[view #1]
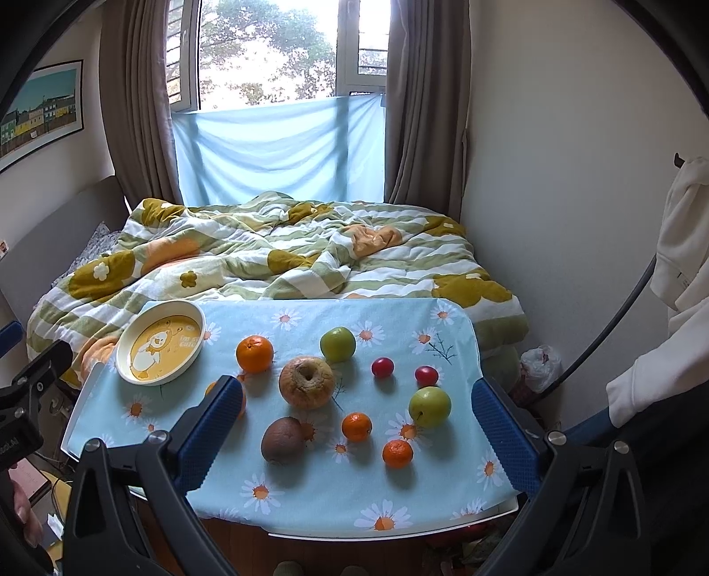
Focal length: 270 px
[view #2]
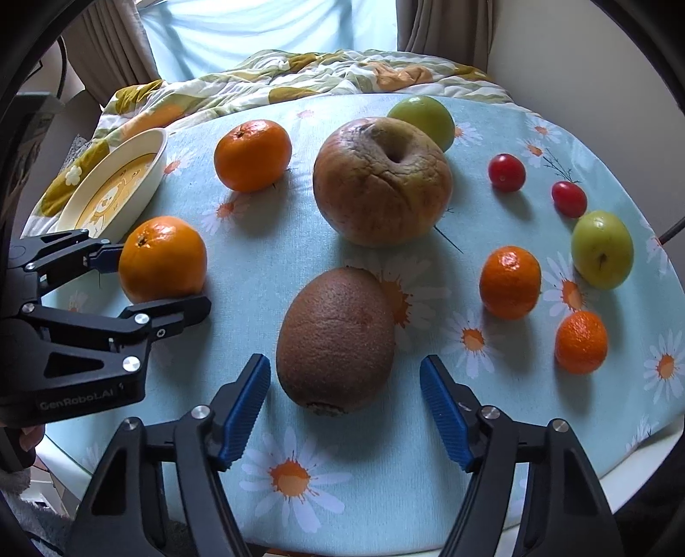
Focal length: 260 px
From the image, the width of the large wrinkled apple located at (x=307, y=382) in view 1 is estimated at 7.0 cm.
